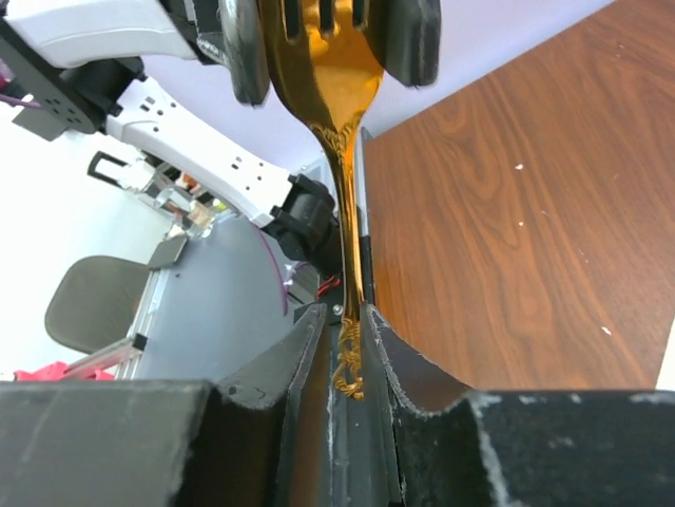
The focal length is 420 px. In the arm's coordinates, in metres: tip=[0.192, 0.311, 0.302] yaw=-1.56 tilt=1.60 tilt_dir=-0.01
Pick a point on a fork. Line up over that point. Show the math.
Fork: at (344, 136)
Going straight down, the gripper lands at: (544, 481)
Error right in the image: about 0.040 m (as if seen from straight overhead; perspective puts the point's pixel left of the landing spot)
Error up in the image: about 0.002 m
Image right, in the arm's axes = (cos(yaw), sin(yaw)) = (cos(-1.56), sin(-1.56)) = (0.011, -1.000)
Image up, in the arm's axes = (-sin(yaw), cos(yaw)) = (1.000, 0.011)
Move = error right * image right + error up * image up = 0.040 * (0.011, -1.000) + 0.002 * (1.000, 0.011) = (0.002, -0.040) m
Target = tip + move = (0.192, 0.311) + (0.002, -0.040) = (0.194, 0.271) m
Length of the move = sqrt(0.002^2 + (-0.040)^2) = 0.040 m
Lined up already (within 0.02 m)? 0.040 >= 0.02, so no
